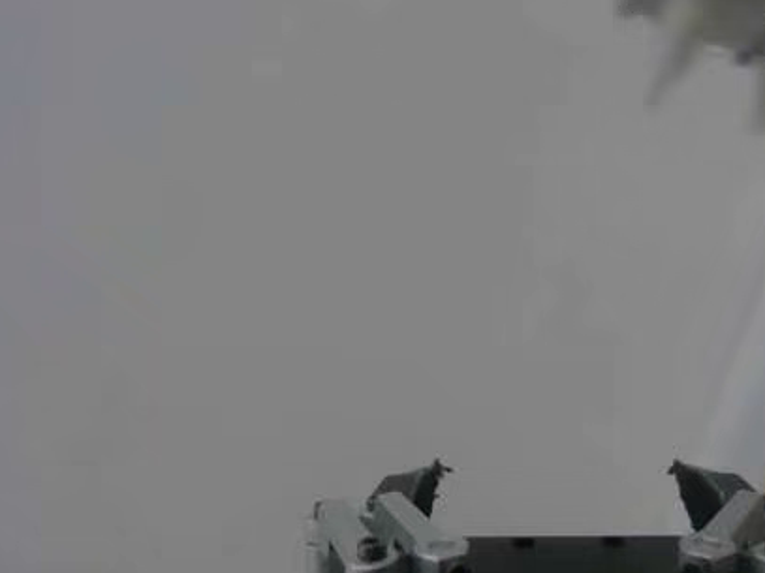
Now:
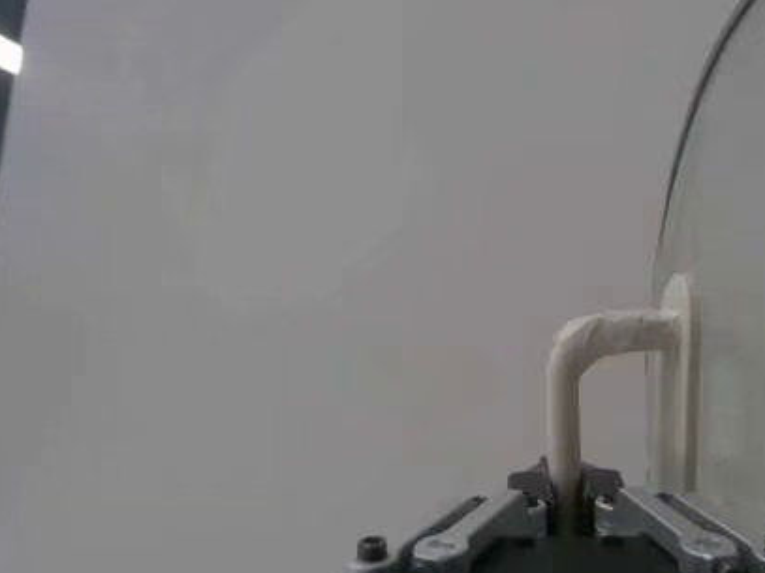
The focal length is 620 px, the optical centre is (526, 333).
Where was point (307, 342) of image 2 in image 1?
out of view
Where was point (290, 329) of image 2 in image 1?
out of view
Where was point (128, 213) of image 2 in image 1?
out of view
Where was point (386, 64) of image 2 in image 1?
out of view
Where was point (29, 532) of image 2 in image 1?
out of view
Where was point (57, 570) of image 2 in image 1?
out of view
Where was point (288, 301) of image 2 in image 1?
out of view
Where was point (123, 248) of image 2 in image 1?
out of view
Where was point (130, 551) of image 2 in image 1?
out of view
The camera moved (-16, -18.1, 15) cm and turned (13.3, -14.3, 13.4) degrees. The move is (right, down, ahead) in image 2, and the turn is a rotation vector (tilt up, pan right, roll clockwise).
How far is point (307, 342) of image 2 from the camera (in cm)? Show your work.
Same point in image 1: out of view, so can't triangulate
Depth by eye ≈ 58.7 cm
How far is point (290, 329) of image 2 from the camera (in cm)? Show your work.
Same point in image 1: out of view, so can't triangulate
Depth by eye ≈ 59.7 cm
